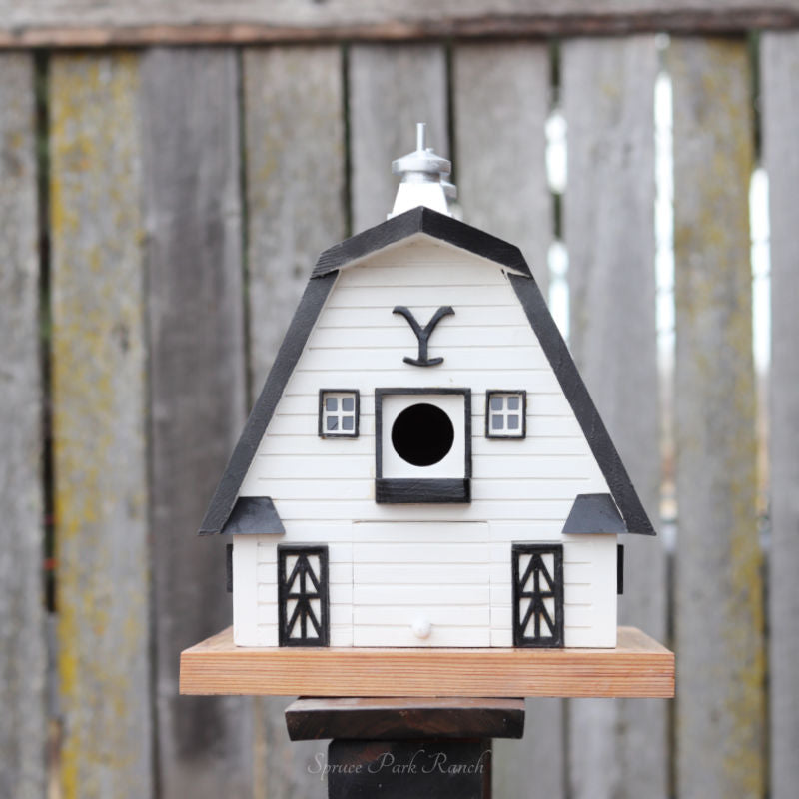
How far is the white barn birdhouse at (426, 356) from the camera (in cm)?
157.0
